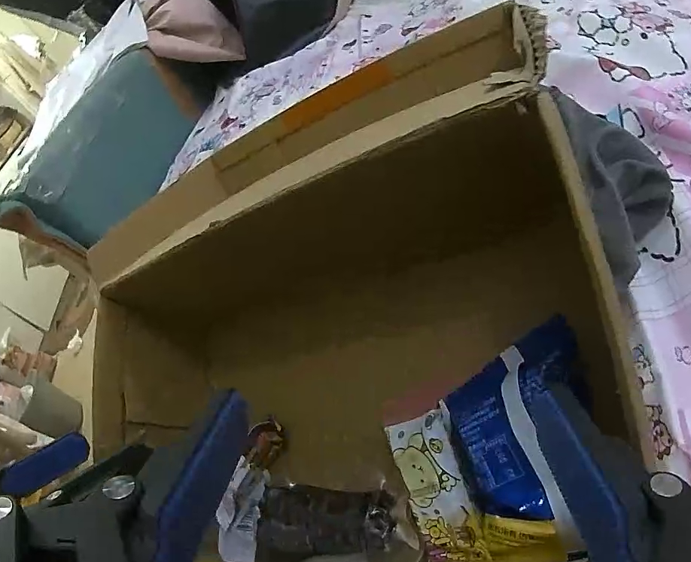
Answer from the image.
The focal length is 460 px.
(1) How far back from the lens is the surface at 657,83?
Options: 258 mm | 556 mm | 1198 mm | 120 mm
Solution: 258 mm
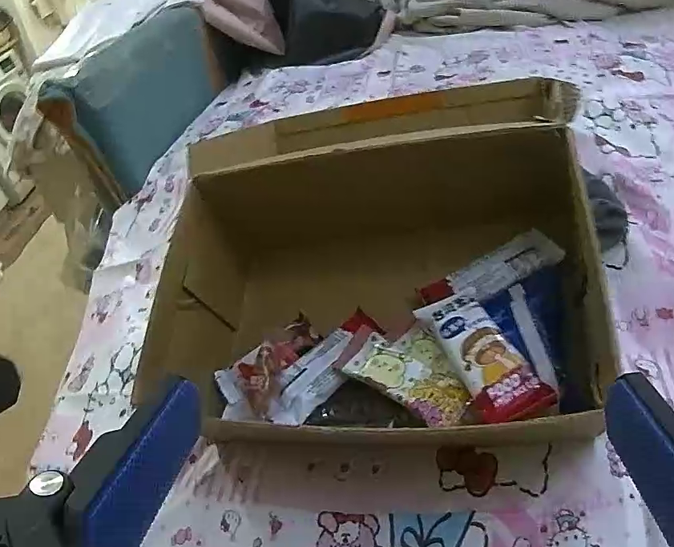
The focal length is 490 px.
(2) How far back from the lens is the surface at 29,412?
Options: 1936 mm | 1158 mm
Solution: 1158 mm
